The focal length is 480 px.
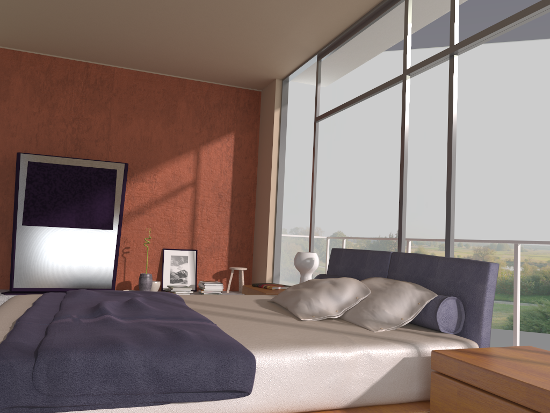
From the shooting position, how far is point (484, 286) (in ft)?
7.82

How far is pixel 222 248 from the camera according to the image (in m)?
6.59

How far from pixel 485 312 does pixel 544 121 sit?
70.7 feet

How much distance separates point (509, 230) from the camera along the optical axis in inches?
815

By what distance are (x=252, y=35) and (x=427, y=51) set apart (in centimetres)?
1963

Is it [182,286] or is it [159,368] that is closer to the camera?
[159,368]

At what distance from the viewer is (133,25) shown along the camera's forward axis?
4.97 m

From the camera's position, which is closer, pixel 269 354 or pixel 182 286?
pixel 269 354

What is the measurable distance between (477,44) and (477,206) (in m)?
19.5

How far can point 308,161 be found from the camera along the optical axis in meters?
23.8

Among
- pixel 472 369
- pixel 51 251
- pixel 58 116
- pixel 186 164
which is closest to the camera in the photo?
pixel 472 369

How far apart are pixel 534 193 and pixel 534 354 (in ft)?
69.2

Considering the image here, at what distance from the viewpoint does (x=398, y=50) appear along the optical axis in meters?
22.8

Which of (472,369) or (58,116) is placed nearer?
(472,369)

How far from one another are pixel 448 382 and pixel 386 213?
21.0 meters

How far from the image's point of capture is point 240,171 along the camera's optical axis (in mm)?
6745

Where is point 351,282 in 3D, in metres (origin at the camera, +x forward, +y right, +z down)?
(2.81, 0.45, 0.45)

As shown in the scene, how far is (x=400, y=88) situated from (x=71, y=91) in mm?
19189

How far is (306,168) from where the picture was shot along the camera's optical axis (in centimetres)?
2378

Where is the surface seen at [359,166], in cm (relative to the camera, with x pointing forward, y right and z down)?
(2295, 408, -190)

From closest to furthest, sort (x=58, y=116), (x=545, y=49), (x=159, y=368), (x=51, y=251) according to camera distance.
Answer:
(x=159, y=368) < (x=51, y=251) < (x=58, y=116) < (x=545, y=49)

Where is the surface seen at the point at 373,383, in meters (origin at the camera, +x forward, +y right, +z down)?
(2.01, 0.41, 0.74)

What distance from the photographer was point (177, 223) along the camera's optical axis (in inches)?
251
